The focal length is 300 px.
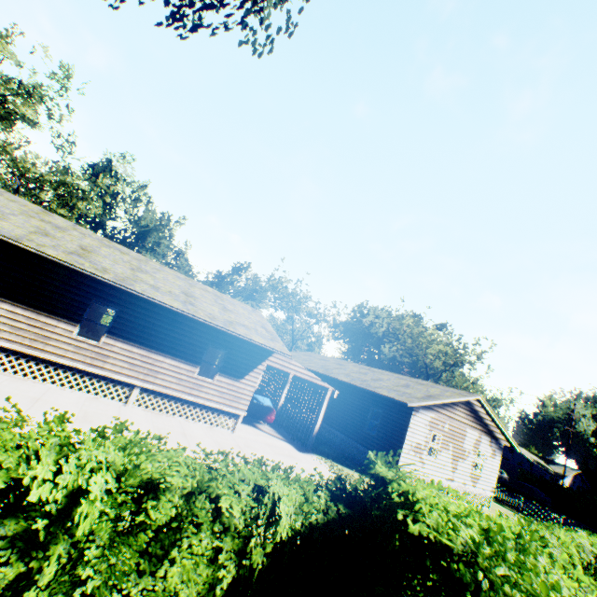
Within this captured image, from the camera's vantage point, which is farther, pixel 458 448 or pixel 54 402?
pixel 458 448

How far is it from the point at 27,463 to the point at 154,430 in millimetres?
8919

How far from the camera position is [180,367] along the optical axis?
44.3 ft

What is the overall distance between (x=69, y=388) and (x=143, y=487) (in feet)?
35.3

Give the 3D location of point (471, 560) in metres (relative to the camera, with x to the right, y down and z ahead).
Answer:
(2.01, 3.04, 3.47)

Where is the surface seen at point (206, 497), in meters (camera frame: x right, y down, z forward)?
(-1.17, 2.53, 3.80)

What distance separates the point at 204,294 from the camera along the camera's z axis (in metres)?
16.9

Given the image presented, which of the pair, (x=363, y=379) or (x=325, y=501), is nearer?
(x=325, y=501)

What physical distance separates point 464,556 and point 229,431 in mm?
12719

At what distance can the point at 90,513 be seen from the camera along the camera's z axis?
3236mm

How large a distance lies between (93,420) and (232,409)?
599 centimetres

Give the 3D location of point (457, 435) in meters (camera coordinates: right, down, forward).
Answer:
(10.09, 8.67, 18.94)

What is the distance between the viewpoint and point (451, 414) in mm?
18672

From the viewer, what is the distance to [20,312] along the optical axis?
10.9 m

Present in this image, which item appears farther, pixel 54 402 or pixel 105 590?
pixel 54 402

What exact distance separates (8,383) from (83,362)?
2.15 m

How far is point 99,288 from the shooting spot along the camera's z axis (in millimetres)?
12070

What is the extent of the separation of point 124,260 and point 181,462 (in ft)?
43.3

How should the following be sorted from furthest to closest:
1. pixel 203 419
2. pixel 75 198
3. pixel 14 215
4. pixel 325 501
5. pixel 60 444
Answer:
pixel 75 198 > pixel 203 419 > pixel 14 215 > pixel 325 501 > pixel 60 444

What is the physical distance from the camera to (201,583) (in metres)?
3.71

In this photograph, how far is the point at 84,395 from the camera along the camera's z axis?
1180cm

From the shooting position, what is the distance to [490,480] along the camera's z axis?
810 inches

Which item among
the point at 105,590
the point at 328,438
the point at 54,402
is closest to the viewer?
the point at 105,590
